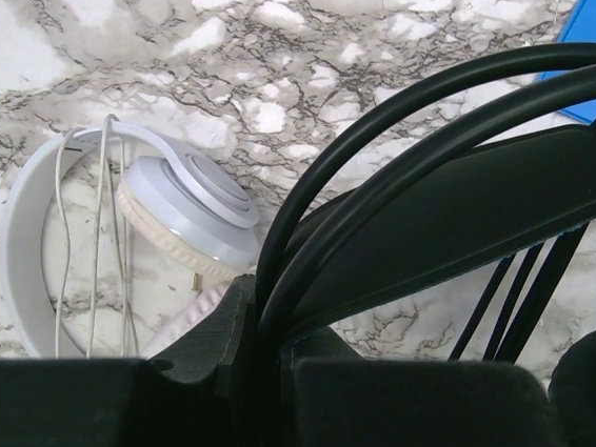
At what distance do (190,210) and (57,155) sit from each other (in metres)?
0.104

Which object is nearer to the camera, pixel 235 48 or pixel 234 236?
pixel 234 236

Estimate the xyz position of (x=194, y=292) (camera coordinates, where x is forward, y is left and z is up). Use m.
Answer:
(0.296, 0.075, -0.050)

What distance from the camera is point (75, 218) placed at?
30.2cm

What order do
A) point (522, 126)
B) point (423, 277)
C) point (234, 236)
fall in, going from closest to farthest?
point (423, 277)
point (234, 236)
point (522, 126)

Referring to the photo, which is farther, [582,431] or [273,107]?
[273,107]

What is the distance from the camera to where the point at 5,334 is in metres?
0.313

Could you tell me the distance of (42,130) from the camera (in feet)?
0.987

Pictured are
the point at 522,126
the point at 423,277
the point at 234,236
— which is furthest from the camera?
the point at 522,126

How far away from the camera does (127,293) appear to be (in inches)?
11.89

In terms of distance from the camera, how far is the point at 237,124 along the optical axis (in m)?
0.287

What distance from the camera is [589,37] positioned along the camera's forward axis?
0.261 metres

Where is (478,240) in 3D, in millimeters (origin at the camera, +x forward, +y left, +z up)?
(85, -37, -3)

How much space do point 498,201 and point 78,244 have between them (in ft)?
0.976

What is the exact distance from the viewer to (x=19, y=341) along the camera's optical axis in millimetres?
312

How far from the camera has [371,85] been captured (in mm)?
278

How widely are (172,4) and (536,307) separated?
287 mm

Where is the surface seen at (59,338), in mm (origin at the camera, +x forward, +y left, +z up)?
(301, 179, -86)

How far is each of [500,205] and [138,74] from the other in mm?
275

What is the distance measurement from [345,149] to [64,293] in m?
0.286

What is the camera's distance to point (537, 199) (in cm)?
8.8

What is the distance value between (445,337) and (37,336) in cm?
28.8

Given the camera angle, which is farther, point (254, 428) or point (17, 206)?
point (17, 206)
